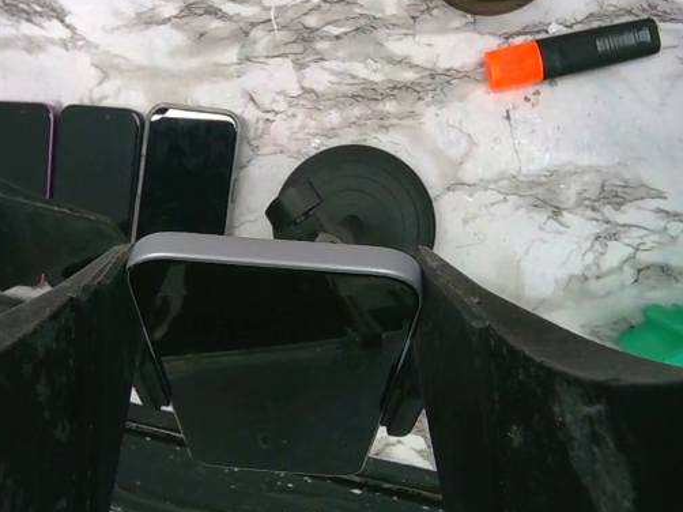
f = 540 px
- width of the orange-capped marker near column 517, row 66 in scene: 2.5 cm
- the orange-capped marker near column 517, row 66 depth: 34.4 cm
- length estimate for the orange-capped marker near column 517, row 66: 10.7 cm
